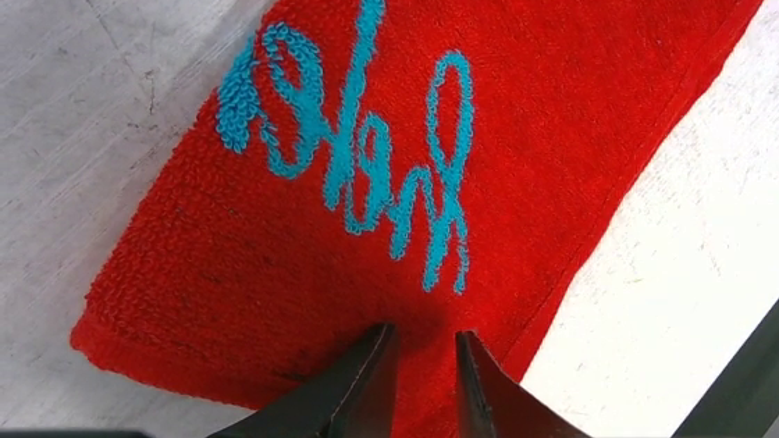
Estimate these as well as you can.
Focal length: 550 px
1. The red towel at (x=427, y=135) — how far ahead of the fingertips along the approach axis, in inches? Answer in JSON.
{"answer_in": 1.1}
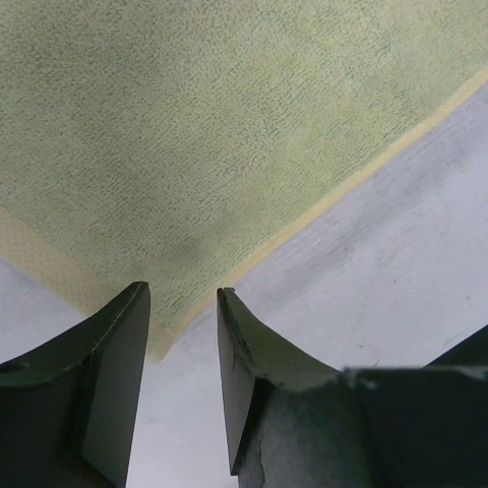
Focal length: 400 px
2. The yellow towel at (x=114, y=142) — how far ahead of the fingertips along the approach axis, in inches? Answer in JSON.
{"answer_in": 1.1}
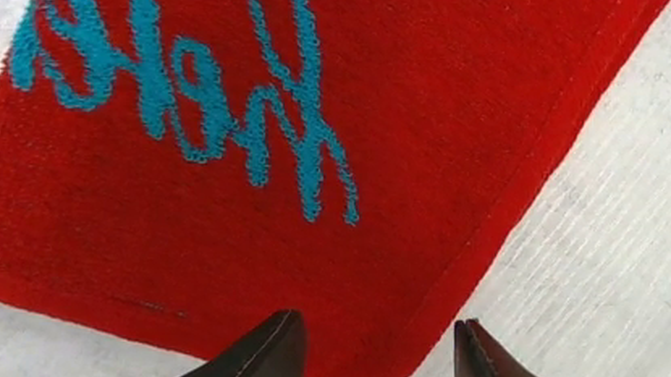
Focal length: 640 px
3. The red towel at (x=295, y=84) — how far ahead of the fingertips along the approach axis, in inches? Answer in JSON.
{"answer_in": 1.8}
